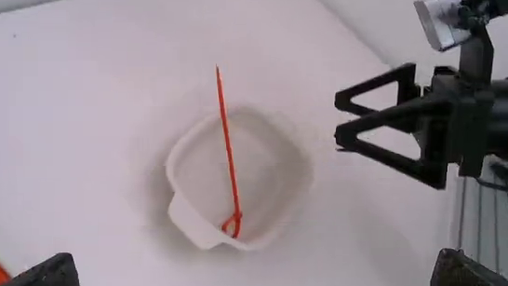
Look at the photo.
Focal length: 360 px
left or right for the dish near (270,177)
Right.
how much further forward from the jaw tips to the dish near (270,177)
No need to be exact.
334 mm.
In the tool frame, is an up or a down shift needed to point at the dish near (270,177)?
Down.
